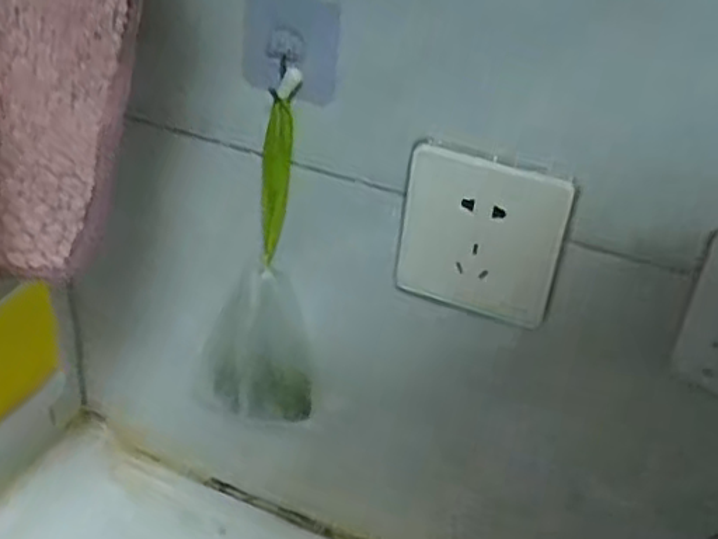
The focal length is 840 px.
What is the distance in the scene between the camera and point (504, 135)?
17.63 inches

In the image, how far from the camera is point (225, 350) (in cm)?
54.0

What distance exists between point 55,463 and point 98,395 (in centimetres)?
6.0

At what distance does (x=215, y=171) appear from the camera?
517 millimetres

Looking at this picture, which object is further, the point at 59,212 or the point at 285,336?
the point at 285,336

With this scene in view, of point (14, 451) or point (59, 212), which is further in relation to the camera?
point (14, 451)

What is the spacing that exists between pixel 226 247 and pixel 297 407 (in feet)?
0.38

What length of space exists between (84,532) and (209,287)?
0.22 m

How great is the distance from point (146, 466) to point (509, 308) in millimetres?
352

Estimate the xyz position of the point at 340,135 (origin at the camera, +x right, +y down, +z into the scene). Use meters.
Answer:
(-0.010, -0.074, 0.462)

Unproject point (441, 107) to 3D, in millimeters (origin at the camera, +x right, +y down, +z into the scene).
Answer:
(44, -86, 445)

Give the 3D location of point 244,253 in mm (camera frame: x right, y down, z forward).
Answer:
(-76, -11, 558)

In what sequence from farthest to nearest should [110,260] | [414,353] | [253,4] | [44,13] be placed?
[110,260] → [414,353] → [253,4] → [44,13]

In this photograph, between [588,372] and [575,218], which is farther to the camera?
[588,372]

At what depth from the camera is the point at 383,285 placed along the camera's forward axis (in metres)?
0.50

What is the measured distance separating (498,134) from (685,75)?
12.1 cm

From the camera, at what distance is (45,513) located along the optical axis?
625 mm

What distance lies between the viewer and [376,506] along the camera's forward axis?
1.996 feet

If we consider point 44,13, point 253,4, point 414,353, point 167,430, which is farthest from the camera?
point 167,430

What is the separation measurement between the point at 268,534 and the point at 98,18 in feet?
1.54

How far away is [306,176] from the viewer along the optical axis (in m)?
0.49

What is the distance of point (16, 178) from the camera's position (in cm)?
31.2

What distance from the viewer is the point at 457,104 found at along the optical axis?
0.43 m
